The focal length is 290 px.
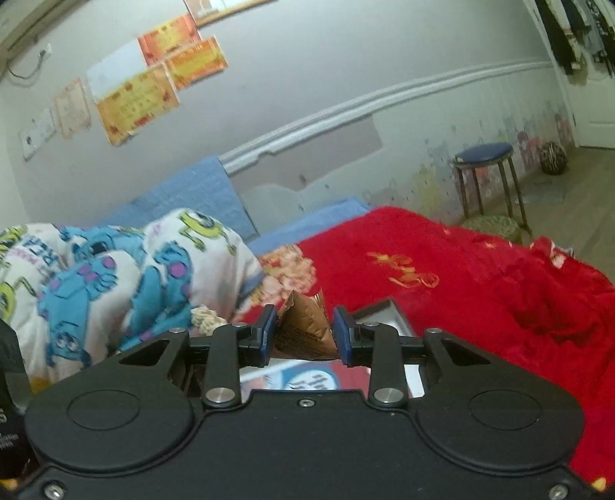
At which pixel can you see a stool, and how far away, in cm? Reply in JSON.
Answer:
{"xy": [485, 153], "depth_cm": 101.5}

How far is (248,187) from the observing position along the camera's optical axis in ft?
4.038

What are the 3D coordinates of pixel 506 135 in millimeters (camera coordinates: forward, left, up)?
(1432, -1295, 692)

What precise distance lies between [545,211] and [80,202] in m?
2.462

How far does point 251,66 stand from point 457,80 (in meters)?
1.140

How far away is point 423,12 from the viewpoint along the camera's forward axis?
3.769 feet

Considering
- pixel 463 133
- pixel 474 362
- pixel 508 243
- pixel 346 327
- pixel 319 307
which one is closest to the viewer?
pixel 474 362

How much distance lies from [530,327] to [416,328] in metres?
0.148

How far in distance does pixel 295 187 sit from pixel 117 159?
0.859 metres

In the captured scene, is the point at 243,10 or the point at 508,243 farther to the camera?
the point at 243,10

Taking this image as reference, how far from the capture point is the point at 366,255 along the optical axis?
1.976ft

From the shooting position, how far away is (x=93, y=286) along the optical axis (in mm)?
466

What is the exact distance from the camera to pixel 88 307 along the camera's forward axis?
43.5 centimetres

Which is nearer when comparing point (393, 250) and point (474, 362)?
point (474, 362)

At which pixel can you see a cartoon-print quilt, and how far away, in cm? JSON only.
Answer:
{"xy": [115, 269], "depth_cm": 52.3}

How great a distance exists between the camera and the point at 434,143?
4.413 ft

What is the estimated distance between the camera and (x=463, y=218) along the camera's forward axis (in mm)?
1487

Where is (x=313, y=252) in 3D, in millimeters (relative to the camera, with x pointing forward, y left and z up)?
(742, -17, -24)

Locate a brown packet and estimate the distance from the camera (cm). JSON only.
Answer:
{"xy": [306, 327], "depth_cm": 13.7}

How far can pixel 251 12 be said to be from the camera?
1016 millimetres
